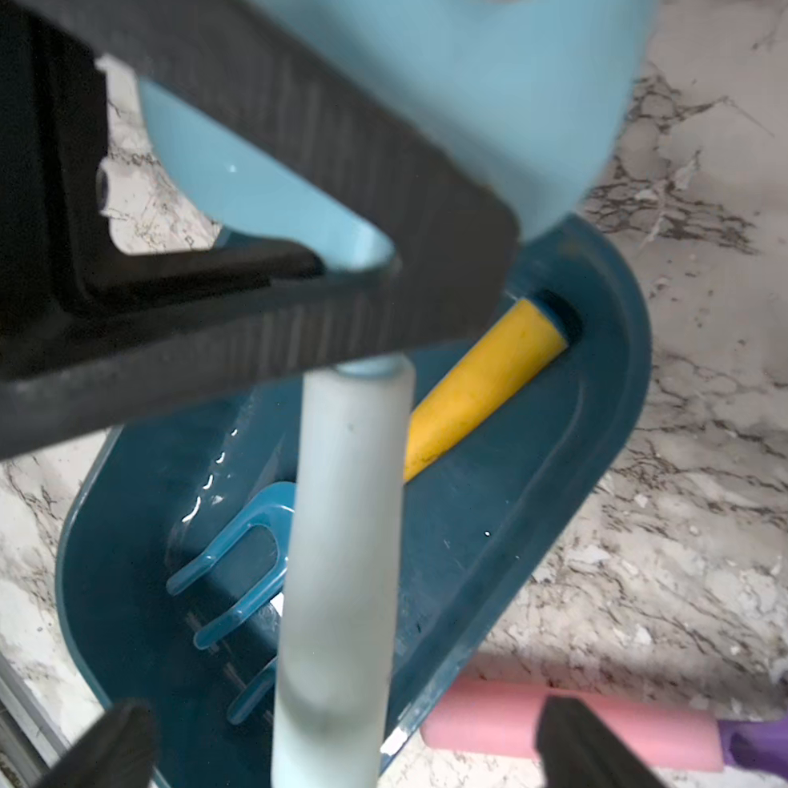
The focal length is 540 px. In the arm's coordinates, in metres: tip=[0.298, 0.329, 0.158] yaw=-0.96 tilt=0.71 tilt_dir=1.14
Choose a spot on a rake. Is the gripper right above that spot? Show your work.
Rake: at (263, 512)
Going straight down, the gripper lands at: (445, 647)
Offset right in the image ≈ -0.100 m
Offset up in the image ≈ 0.036 m
Image right, in the arm's axes = (cos(yaw), sin(yaw)) = (cos(-0.96), sin(-0.96)) = (0.574, -0.819)
Image up, in the arm's axes = (-sin(yaw), cos(yaw)) = (0.819, 0.574)
Move = offset right × image right + offset up × image up = -0.100 × (0.574, -0.819) + 0.036 × (0.819, 0.574) = (-0.028, 0.103) m
New position = tip + move = (0.298, 0.329) + (-0.028, 0.103) = (0.270, 0.432) m
Distance to move = √((-0.028)² + 0.103²) = 0.107 m
Lined up (within 0.02 m)? 0.107 ≥ 0.02, so no
